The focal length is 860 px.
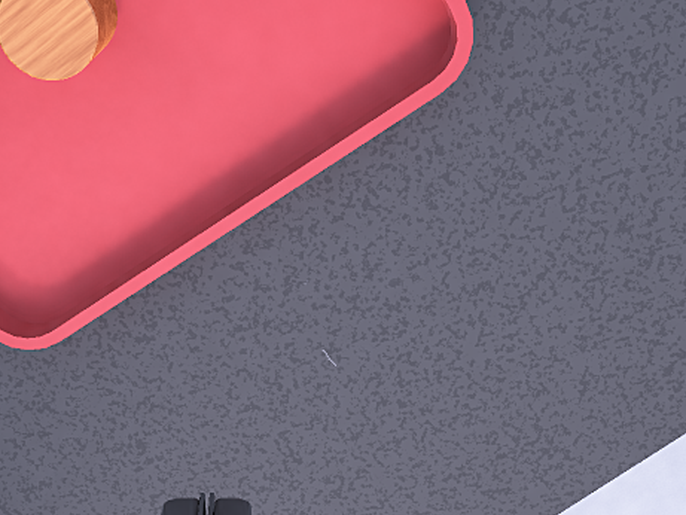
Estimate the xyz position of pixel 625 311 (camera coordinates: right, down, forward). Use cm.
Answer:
(11.4, 2.2, 36.3)

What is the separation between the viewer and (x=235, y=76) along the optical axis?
31.0 centimetres

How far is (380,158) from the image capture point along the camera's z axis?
32.9 cm

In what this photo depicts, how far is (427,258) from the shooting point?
34.8cm

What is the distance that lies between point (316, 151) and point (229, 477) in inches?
6.32

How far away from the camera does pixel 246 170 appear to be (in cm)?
32.4

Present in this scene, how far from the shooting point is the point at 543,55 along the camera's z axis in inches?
12.51

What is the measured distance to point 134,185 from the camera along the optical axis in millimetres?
324

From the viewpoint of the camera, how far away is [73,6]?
262 mm

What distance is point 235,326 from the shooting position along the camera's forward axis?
35.5 centimetres

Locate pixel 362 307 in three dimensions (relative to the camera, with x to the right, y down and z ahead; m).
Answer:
(0.008, 0.020, 0.355)
